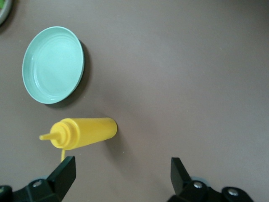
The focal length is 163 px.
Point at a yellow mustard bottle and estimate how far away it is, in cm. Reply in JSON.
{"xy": [84, 132], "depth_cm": 25.1}
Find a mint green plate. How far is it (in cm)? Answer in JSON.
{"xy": [52, 65], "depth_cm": 43.4}
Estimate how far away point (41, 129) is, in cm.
44.0
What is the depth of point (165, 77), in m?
0.339
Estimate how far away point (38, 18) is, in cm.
47.2
